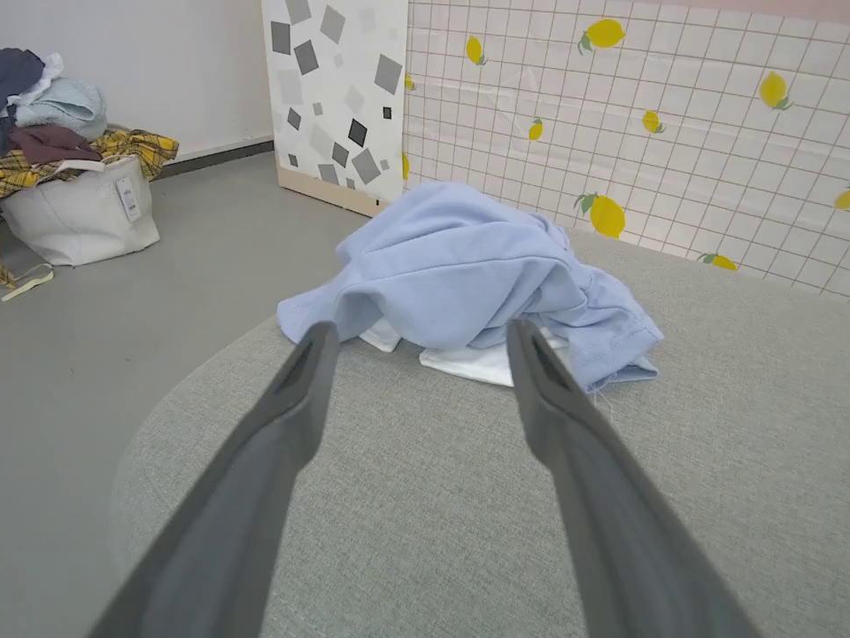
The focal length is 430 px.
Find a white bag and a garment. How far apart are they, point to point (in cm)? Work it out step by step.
White bag: pixel (84, 215), depth ≈ 101.9 cm
Garment: pixel (461, 269), depth ≈ 26.9 cm
Offset in the image plane ≈ 82.7 cm
Depth offset = 101.9 − 26.9 = 75.0 cm
Straight-line distance = √(offset in the image plane² + depth offset²) = √(82.7² + 75.0²) = 111.6 cm
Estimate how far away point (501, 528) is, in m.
0.219
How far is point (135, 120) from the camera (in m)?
1.448
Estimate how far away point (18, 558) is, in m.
0.526
